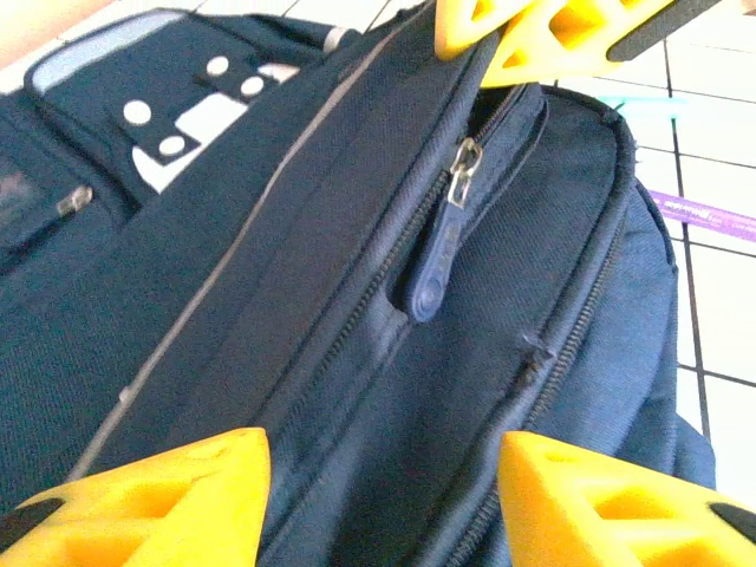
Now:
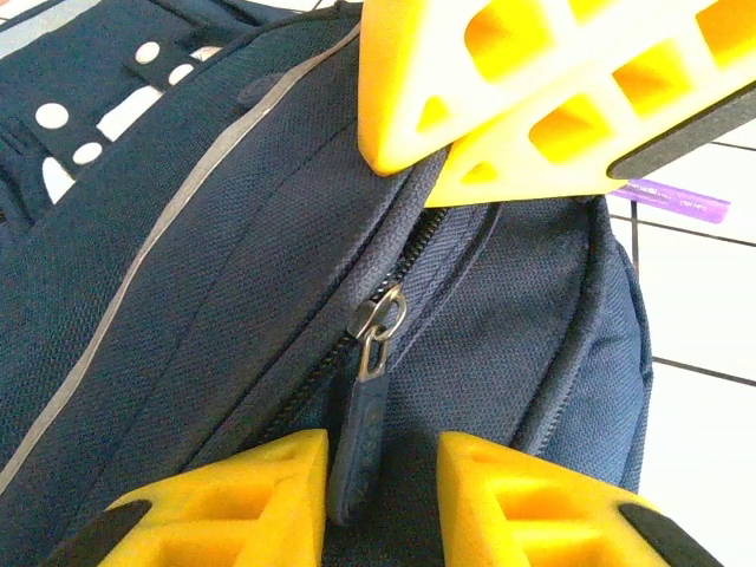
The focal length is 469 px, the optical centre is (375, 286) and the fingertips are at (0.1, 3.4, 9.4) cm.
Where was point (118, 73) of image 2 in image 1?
[191, 82]
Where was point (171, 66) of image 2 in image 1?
[242, 78]
